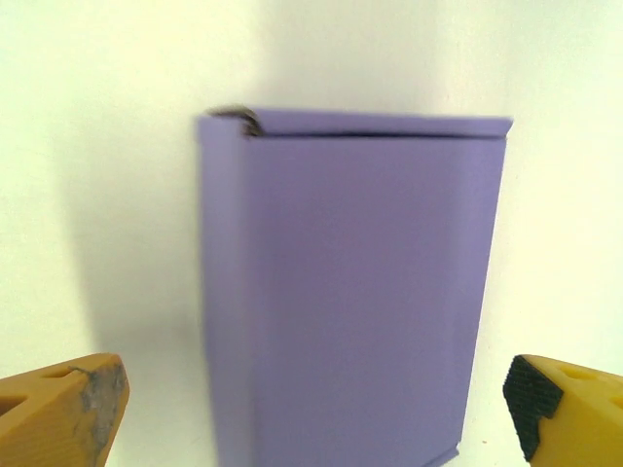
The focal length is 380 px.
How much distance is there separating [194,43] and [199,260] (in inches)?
2.83

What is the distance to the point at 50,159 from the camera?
0.11 meters

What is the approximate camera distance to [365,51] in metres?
0.15

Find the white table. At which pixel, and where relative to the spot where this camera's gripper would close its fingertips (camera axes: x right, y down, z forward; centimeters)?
[97, 147], offset (-6.5, -6.1, 1.9)

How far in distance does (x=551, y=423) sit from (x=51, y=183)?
140 millimetres

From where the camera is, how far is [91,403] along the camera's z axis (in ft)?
0.27

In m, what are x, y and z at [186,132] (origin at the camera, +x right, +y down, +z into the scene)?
(-0.042, -0.033, 0.124)

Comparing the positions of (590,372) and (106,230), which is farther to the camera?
(106,230)

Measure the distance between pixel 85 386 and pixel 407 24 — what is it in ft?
0.55

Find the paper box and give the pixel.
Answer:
[354,291]

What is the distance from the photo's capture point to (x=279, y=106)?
138 mm

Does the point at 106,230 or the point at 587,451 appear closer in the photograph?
the point at 587,451

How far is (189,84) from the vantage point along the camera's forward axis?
0.397ft

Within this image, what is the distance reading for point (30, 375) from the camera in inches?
3.10

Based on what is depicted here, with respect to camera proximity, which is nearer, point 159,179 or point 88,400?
point 88,400

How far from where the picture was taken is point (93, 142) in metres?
0.11

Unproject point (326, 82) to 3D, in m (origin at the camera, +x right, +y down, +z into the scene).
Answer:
(0.005, -0.058, 0.145)

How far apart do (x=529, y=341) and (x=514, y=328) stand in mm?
26

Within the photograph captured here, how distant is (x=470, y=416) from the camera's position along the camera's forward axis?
257mm
